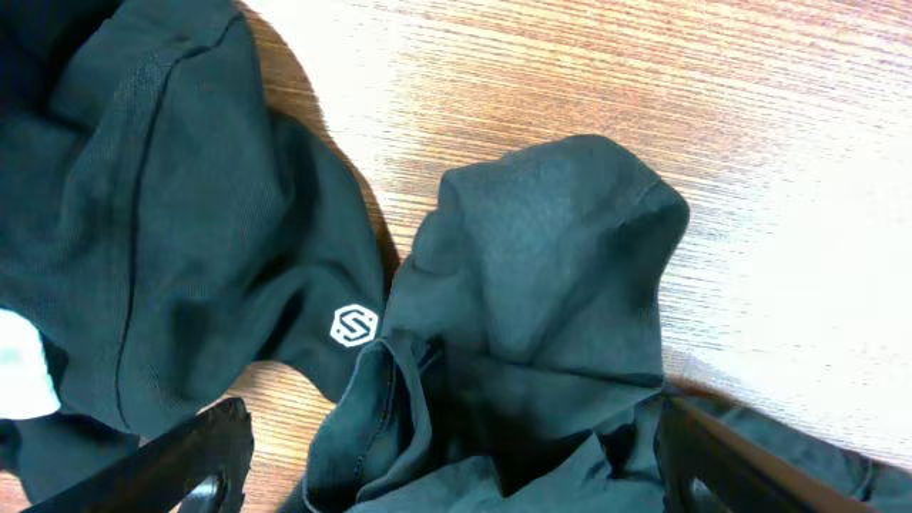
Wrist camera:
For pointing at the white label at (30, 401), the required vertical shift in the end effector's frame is down.
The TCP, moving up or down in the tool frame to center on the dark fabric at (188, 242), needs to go 0.008 metres up.
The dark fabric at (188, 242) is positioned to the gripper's left.
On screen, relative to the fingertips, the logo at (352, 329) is higher.
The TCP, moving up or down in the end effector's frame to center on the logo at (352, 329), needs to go 0.032 metres down.
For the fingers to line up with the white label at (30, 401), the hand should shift 0.146 metres left.
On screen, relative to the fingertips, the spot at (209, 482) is lower.
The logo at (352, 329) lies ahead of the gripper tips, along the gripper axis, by 0.079 metres.
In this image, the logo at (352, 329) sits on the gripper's left.
